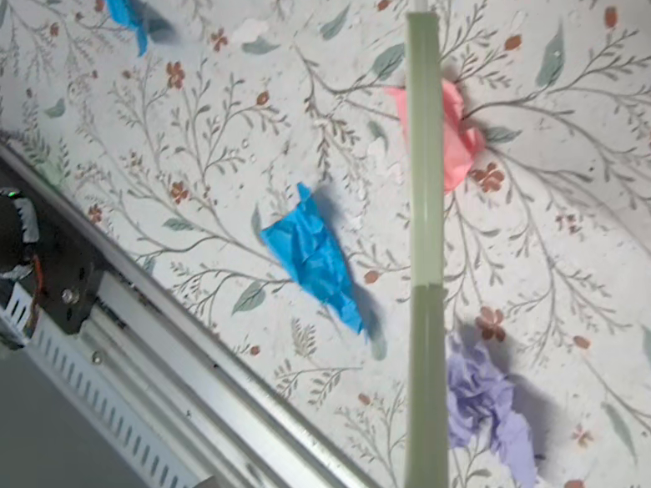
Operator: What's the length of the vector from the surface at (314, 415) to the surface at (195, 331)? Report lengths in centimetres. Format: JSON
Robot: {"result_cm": 11.2}
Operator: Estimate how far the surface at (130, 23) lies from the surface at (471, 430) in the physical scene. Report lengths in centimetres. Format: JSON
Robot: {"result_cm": 35.1}
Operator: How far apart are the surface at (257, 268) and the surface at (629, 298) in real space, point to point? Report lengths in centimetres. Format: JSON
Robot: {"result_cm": 23.5}
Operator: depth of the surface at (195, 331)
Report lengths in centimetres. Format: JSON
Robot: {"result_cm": 42.7}
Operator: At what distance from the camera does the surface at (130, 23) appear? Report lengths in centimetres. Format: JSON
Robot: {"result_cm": 43.2}
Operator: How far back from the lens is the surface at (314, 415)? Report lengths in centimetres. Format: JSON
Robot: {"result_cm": 36.7}
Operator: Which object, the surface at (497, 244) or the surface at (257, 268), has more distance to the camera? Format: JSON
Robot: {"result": "surface at (257, 268)"}
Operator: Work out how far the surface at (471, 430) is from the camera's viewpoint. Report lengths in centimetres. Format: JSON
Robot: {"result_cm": 29.3}
